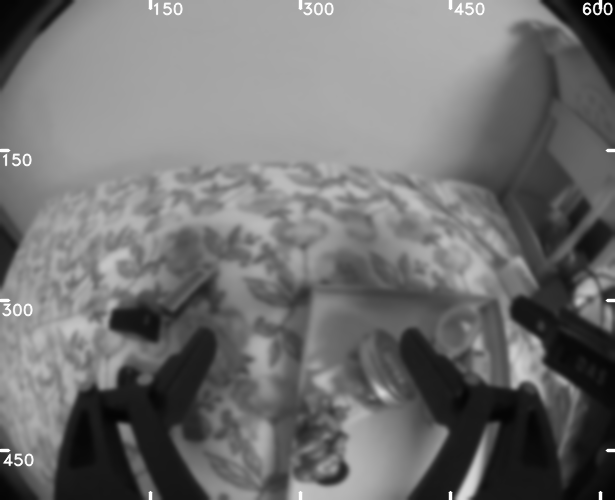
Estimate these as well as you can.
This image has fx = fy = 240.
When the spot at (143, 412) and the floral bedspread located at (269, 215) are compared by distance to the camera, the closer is the spot at (143, 412).
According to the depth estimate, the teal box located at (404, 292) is 9 inches from the camera.
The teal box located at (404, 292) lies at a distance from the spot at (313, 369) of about 5 inches.
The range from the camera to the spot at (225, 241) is 11 inches.
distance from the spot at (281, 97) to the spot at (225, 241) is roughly 10 inches
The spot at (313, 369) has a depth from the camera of 8 inches.
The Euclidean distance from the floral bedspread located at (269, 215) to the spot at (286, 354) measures 7 inches.
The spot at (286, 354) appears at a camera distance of 9 inches.
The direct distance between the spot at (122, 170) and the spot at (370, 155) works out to 21 inches.
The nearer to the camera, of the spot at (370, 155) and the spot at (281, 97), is the spot at (281, 97).
